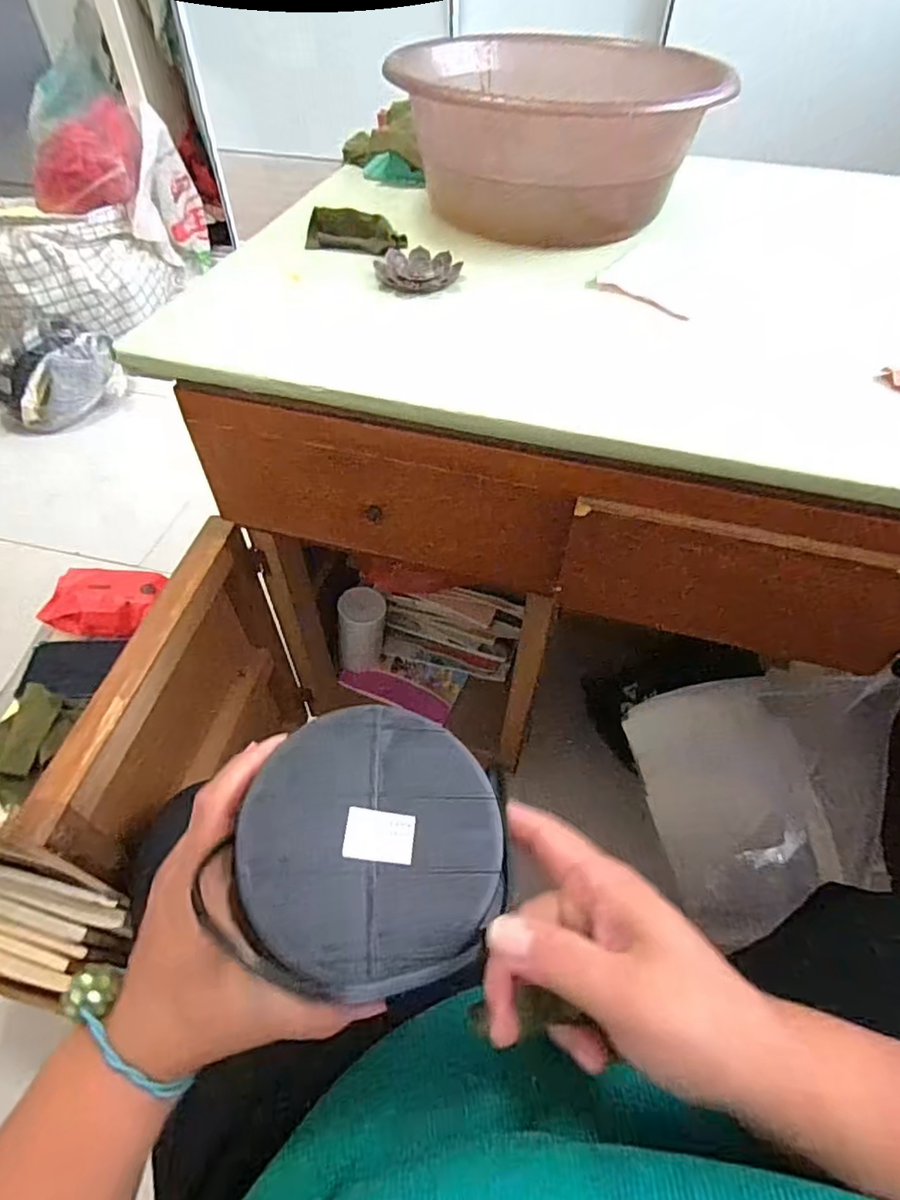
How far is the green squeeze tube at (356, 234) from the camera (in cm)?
54.0
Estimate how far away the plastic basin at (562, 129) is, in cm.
56.8
